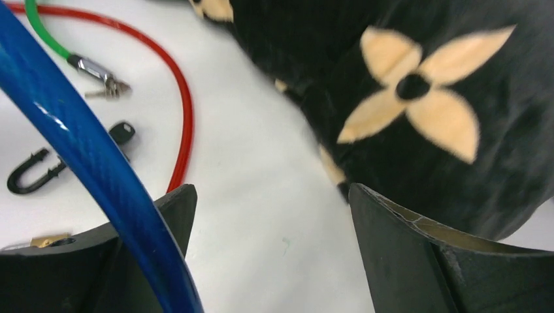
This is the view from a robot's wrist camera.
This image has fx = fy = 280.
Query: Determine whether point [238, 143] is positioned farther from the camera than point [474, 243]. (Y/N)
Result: Y
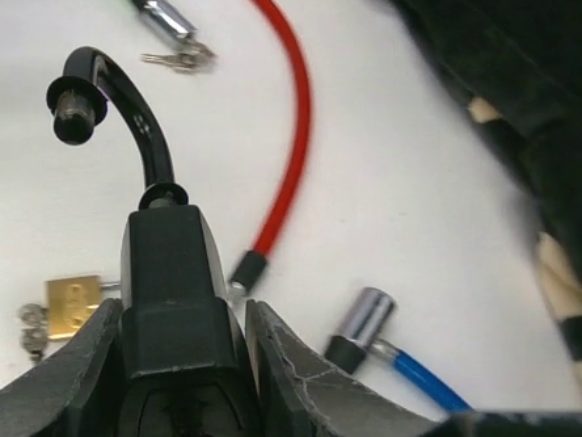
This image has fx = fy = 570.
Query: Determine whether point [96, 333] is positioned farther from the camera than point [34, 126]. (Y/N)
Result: N
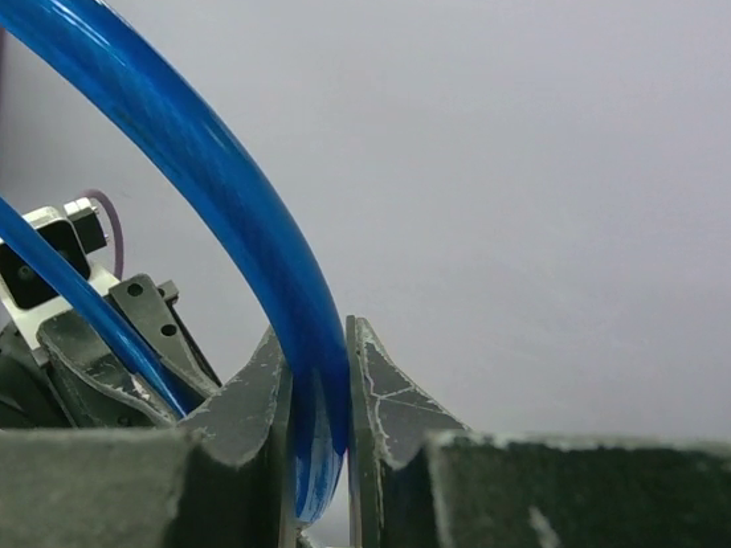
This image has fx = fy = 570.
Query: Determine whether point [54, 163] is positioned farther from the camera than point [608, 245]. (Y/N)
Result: N
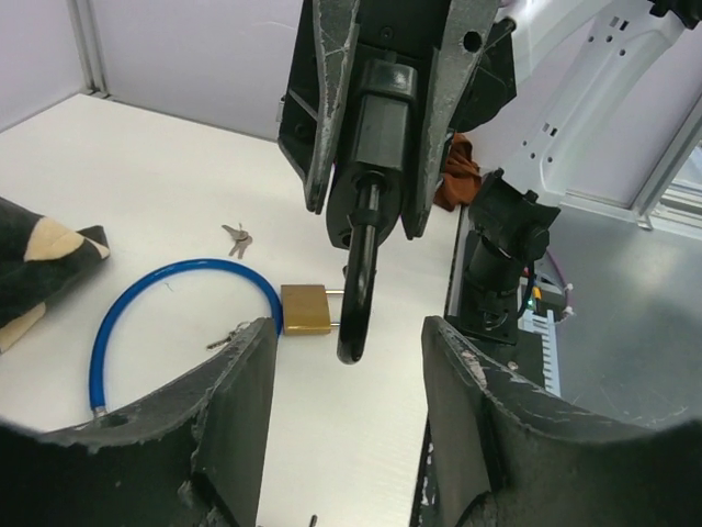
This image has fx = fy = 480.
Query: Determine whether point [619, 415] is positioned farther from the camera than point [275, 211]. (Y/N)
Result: N
